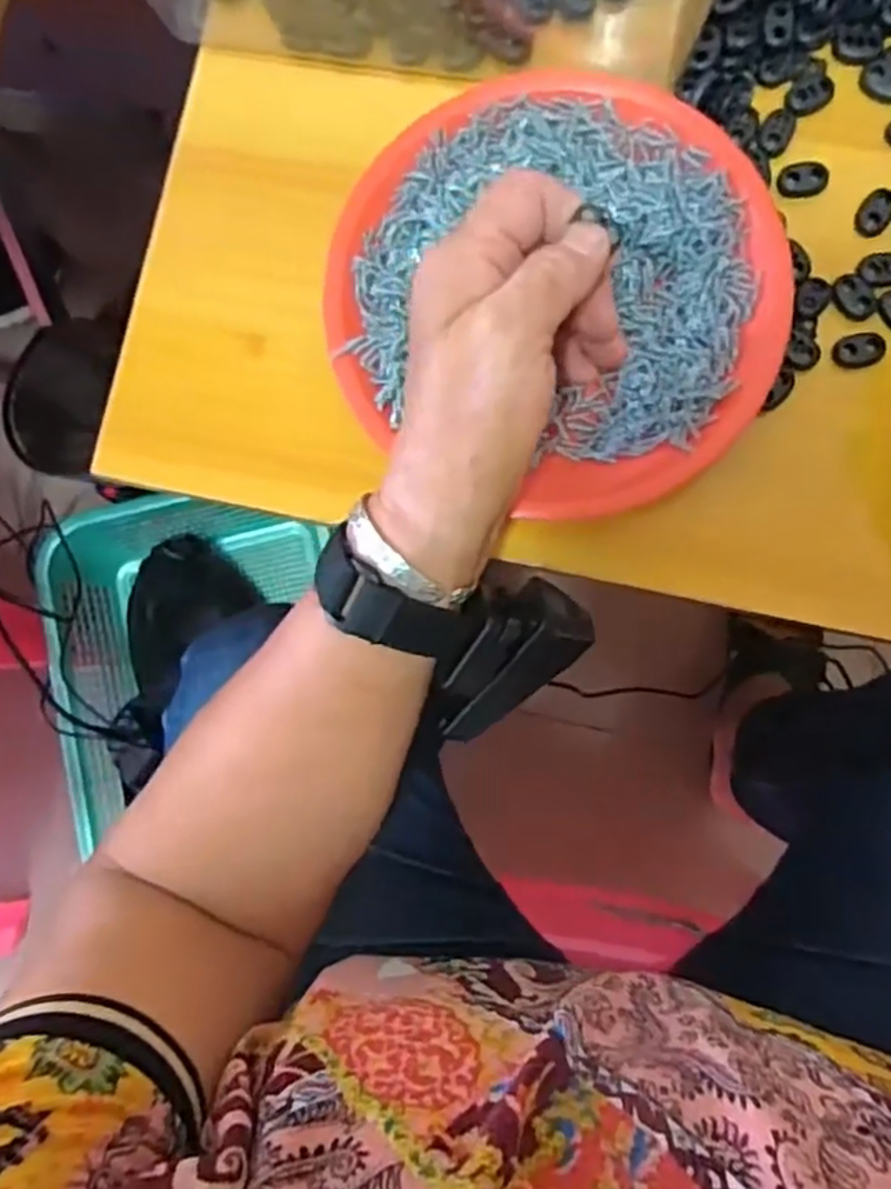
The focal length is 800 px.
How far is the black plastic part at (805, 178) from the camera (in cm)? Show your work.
Edges: (776, 180), (828, 180)
Physical size ≈ 2.3 cm
Size in the image = 828 - 776 = 52 px
Distance from the camera = focal length · physical size / size in the image = 800 · 2.3 / 52 = 35.4 cm
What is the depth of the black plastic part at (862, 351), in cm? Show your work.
Edges: (831, 356), (886, 346)
Physical size ≈ 2.4 cm
Size in the image = √((886 - 831)² + (356 - 346)²) = 56 px
Distance from the camera = focal length · physical size / size in the image = 800 · 2.4 / 56 = 34.3 cm
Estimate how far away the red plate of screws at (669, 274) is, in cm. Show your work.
Edges: (324, 295), (794, 295)
Physical size ≈ 20.8 cm
Size in the image = 794 - 324 = 470 px
Distance from the camera = focal length · physical size / size in the image = 800 · 20.8 / 470 = 35.4 cm
